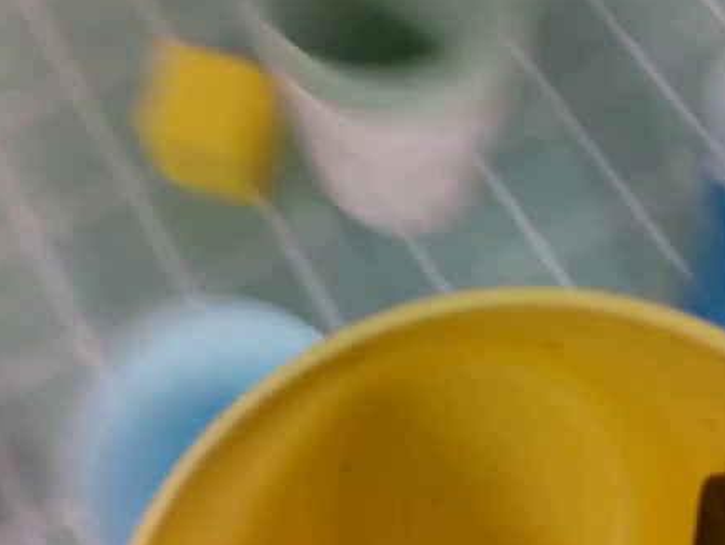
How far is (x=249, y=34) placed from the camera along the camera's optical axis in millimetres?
419

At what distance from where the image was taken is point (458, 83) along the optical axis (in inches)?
11.06

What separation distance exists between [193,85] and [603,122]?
16.7 cm

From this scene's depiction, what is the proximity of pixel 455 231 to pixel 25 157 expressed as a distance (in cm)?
16.9

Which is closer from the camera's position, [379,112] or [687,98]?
[379,112]

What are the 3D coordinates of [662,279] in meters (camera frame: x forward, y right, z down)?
(0.379, 0.114, 0.003)

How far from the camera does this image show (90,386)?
356mm

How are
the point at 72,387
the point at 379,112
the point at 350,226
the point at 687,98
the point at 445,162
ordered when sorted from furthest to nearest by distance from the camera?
the point at 687,98, the point at 350,226, the point at 72,387, the point at 445,162, the point at 379,112

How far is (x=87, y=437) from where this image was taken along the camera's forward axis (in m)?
0.35

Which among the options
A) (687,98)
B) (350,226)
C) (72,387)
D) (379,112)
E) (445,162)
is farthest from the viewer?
(687,98)

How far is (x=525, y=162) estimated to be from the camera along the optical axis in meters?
0.40

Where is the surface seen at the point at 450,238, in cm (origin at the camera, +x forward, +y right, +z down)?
(38.3, 3.4, -1.3)

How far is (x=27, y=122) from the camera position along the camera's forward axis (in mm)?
400

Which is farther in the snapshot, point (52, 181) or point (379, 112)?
point (52, 181)

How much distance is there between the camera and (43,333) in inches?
14.33

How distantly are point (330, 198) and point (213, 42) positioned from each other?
0.294ft

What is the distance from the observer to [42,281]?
0.37m

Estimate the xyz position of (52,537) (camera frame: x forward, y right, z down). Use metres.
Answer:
(0.334, -0.102, 0.087)

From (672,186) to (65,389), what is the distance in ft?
0.80

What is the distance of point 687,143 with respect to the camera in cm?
40.4

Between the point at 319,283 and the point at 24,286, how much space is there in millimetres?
108

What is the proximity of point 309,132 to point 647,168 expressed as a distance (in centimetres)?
15.2

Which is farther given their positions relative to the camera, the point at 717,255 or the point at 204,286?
the point at 204,286
